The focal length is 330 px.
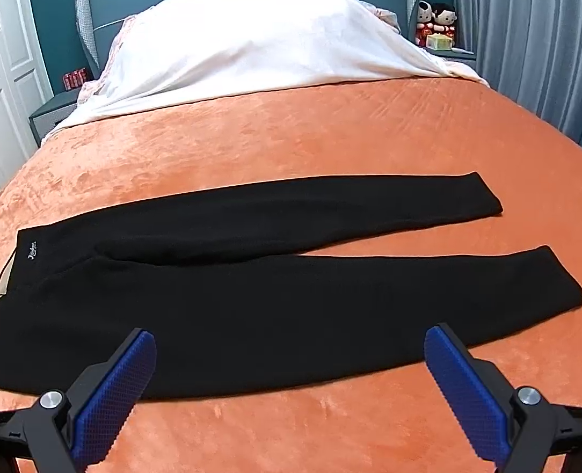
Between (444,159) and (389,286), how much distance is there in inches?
15.34

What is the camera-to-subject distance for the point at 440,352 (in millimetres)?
103

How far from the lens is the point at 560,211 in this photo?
48.2 centimetres

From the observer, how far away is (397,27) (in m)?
1.506

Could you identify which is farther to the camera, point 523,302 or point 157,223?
point 157,223

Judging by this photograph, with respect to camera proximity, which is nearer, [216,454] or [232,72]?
[216,454]

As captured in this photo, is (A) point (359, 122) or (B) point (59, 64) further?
(B) point (59, 64)

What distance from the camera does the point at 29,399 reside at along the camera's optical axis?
278 mm

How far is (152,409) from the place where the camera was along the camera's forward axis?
28.9 centimetres

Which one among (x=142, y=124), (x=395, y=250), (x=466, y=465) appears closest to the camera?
(x=466, y=465)

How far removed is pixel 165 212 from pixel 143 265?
13.5 centimetres

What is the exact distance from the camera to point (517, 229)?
457 mm

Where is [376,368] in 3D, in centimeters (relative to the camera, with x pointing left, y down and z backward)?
(-8.8, 13.6, -31.4)

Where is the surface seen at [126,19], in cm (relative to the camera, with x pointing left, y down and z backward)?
(79.1, -104.4, -119.3)

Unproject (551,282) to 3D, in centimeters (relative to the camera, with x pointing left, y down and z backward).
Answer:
(-36.5, 6.6, -35.4)

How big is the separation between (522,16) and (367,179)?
152.8cm

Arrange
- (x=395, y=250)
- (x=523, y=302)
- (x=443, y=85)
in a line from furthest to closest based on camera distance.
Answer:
(x=443, y=85) → (x=395, y=250) → (x=523, y=302)

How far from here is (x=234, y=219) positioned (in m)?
0.503

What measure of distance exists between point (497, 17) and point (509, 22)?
103 mm

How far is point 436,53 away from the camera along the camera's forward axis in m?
1.577

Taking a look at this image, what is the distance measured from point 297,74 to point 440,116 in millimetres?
489

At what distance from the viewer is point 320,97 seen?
3.067 ft

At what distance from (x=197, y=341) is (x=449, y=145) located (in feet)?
2.158
